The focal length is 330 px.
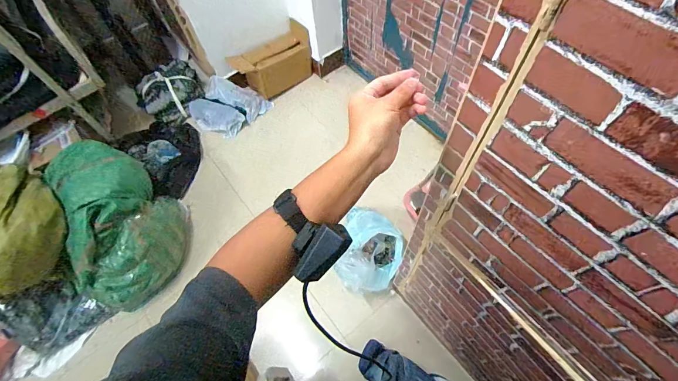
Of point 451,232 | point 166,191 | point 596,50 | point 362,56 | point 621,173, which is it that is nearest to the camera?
point 596,50

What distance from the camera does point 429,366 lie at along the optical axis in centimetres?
125.4

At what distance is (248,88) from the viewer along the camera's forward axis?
186.3cm

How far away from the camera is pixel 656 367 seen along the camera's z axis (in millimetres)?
395

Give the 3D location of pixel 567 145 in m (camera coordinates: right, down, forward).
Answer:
(0.218, -0.043, 0.313)

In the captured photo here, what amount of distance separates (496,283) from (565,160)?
0.33 metres

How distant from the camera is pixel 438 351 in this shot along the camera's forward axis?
125.9 centimetres

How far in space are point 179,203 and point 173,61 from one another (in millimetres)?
880

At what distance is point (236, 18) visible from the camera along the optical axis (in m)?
1.70

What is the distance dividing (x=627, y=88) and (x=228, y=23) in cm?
182.8

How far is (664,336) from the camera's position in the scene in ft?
1.16

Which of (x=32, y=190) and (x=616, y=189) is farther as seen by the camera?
(x=32, y=190)

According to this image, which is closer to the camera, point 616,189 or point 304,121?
point 616,189

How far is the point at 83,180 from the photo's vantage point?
1.28m

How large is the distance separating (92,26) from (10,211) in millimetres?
1028

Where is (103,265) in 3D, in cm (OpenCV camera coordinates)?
(-92.2, 29.5, 128.4)

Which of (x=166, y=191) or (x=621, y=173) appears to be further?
(x=166, y=191)

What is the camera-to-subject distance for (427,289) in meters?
0.92

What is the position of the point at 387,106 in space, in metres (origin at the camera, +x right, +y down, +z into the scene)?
(0.056, -0.097, 0.377)

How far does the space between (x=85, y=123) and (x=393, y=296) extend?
1674mm

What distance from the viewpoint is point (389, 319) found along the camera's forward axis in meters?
1.35

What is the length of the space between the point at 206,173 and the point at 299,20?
0.96 m

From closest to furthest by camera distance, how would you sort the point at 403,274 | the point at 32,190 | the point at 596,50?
the point at 596,50 → the point at 403,274 → the point at 32,190
